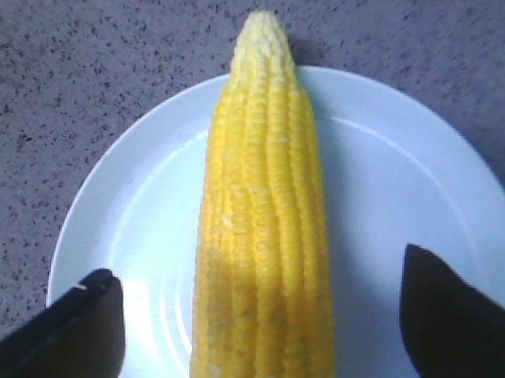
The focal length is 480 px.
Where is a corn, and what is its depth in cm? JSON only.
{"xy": [264, 240], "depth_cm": 15.8}
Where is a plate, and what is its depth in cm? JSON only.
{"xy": [406, 170], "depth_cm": 19.6}
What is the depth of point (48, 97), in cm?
24.3
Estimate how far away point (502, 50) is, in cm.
20.7
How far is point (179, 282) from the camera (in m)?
0.21
